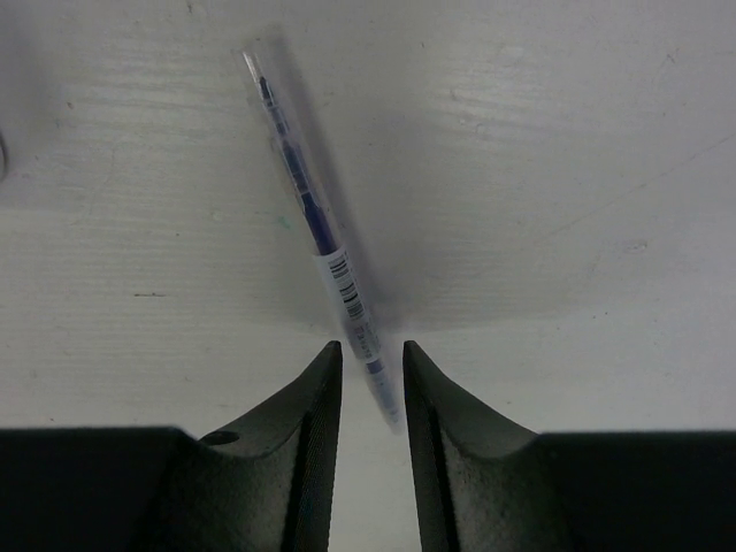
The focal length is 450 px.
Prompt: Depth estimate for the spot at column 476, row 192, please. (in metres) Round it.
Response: Roughly 0.12 metres from the viewpoint.

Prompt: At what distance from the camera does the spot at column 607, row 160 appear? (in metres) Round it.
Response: Around 0.12 metres.

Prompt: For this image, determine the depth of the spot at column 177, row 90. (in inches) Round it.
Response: About 4 inches from the camera.

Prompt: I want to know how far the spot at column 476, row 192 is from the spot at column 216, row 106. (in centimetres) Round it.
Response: My estimate is 7 centimetres.

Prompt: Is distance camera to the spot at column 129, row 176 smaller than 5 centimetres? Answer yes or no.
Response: no

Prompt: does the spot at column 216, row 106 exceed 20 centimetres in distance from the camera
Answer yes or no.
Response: no

